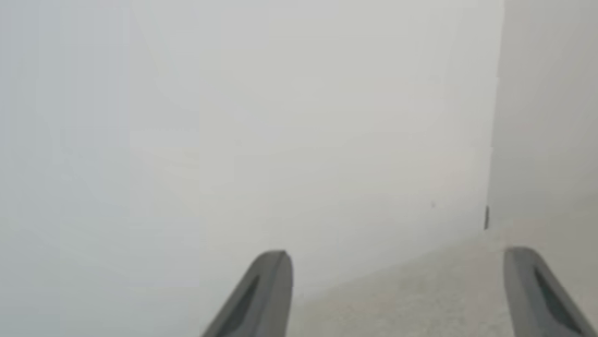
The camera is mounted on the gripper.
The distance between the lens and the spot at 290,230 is 0.542 meters.
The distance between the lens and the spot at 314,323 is 0.341 meters.
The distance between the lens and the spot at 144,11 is 0.426 meters.
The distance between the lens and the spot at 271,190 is 0.520 meters.
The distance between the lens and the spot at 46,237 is 0.446 meters.
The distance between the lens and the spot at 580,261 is 0.368 meters.
